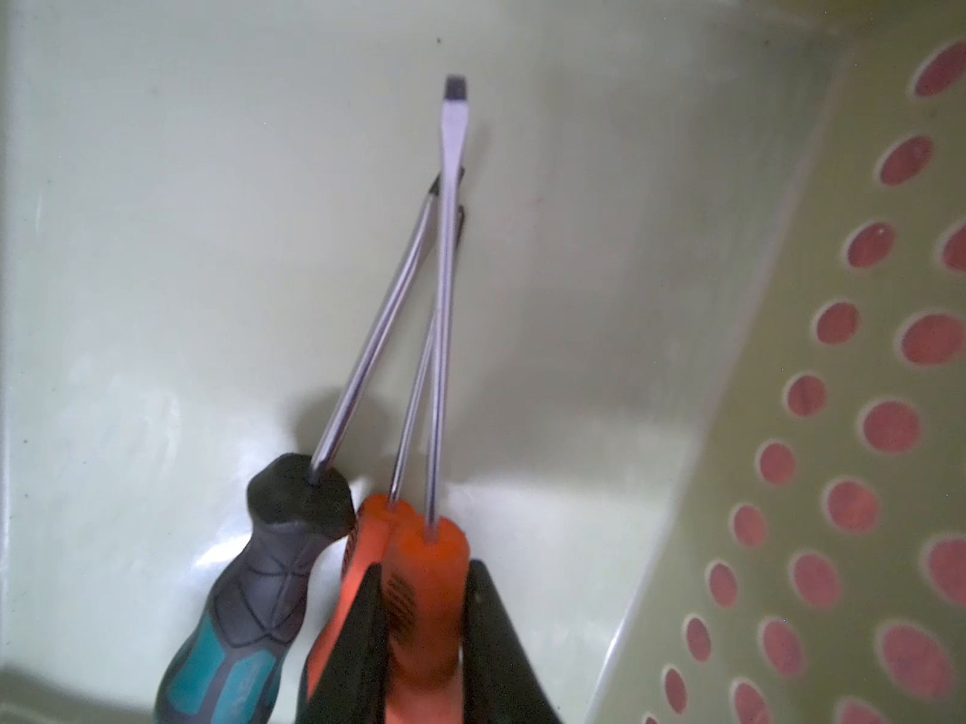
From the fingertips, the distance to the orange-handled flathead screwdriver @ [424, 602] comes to 2.1 centimetres.
